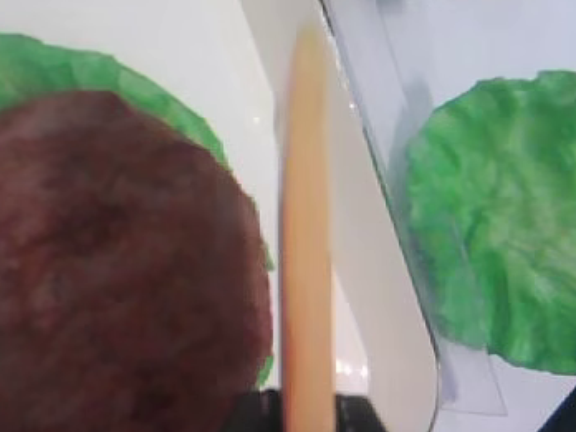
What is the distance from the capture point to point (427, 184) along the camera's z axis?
0.983ft

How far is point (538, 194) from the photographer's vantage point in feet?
0.949

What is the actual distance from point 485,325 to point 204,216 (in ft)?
0.547

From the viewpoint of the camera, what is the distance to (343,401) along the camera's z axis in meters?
0.113

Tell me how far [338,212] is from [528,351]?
0.347 ft

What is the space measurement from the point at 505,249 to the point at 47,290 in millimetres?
192

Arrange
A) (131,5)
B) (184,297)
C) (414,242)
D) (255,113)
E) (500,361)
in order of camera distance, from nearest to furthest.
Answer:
(184,297), (131,5), (255,113), (414,242), (500,361)

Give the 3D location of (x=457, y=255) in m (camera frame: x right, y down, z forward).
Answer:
(0.062, 0.014, 0.293)

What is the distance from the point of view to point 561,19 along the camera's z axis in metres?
0.403

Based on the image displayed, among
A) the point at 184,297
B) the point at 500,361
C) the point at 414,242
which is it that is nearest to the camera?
the point at 184,297

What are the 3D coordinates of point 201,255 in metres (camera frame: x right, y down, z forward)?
(-0.020, 0.009, 0.185)

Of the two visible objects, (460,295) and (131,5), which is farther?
(460,295)

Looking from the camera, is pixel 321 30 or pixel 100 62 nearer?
pixel 100 62

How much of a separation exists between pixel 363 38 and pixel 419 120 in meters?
0.042

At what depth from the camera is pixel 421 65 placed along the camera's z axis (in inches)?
12.82

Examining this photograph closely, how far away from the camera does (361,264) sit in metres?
0.277

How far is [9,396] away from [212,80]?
124 millimetres

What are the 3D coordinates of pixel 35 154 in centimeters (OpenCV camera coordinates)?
(-5.0, -1.2, 16.3)

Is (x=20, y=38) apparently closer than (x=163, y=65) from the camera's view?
Yes

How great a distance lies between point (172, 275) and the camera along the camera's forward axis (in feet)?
0.593

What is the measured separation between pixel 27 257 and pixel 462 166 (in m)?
0.184

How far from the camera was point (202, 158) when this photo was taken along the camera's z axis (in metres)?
0.187

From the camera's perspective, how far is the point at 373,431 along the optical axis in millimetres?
102
